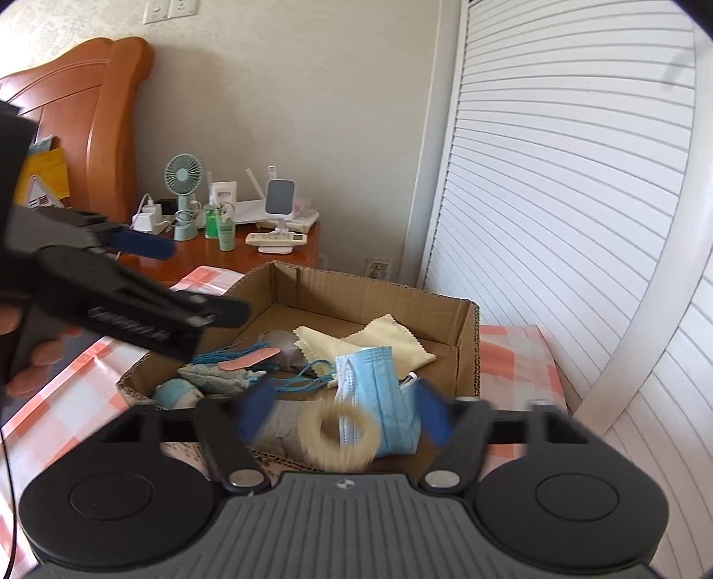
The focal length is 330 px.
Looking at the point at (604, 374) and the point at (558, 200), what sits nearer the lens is the point at (604, 374).
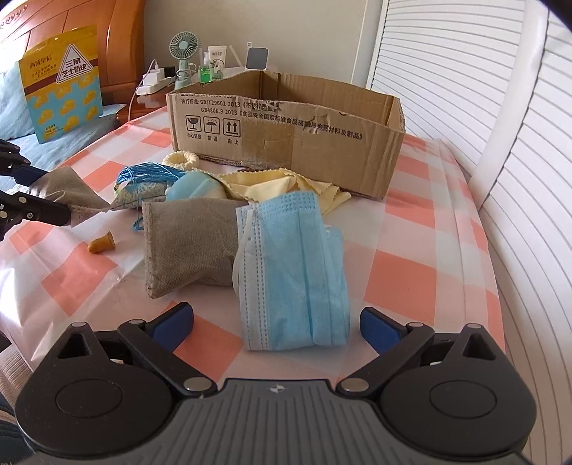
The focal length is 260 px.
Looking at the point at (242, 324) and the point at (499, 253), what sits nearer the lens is the point at (242, 324).
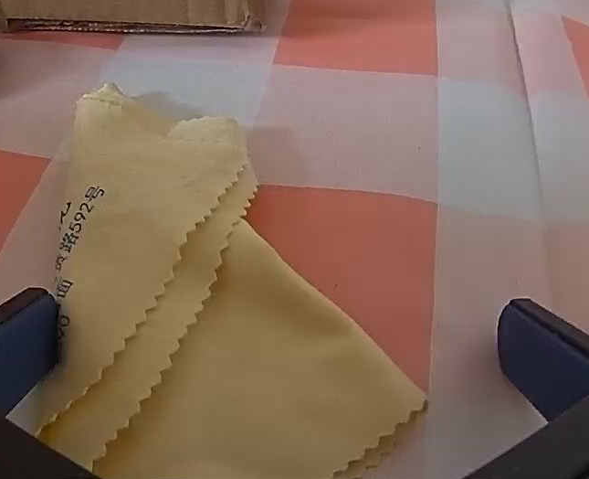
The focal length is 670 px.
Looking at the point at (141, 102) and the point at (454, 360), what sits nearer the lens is the point at (454, 360).
